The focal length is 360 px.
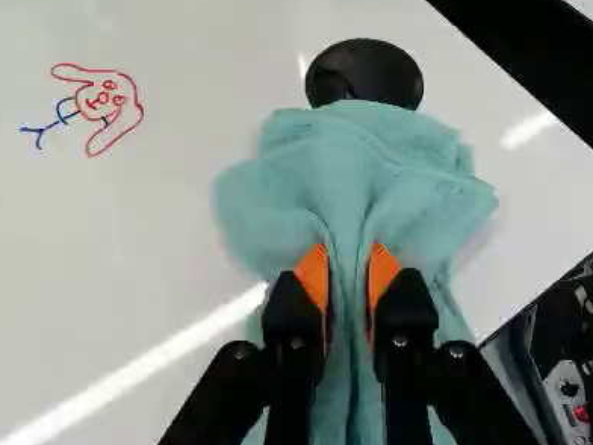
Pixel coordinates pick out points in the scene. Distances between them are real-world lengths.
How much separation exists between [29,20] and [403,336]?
39.6 centimetres

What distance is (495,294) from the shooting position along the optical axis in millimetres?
199

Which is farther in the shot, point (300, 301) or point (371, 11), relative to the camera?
point (371, 11)

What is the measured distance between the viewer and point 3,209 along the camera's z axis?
0.856ft

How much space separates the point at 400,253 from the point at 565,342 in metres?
0.793

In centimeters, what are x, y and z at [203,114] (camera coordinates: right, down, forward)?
(-6.7, -7.9, 27.0)

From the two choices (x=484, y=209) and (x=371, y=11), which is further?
(x=371, y=11)

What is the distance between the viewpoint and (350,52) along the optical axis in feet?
0.894

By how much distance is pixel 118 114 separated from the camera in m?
0.279

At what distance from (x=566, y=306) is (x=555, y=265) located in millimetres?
736

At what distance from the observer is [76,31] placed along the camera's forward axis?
315 millimetres

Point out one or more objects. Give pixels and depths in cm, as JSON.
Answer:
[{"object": "green towel", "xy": [360, 171], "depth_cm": 19.4}]

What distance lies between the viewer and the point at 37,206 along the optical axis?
0.259 meters

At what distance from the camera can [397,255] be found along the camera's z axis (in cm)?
19.1

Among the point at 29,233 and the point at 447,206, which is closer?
the point at 447,206

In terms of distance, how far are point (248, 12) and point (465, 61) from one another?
184 millimetres

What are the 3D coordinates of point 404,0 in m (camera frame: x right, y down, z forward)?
(0.092, -0.190, 0.288)

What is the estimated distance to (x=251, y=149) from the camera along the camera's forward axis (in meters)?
0.254
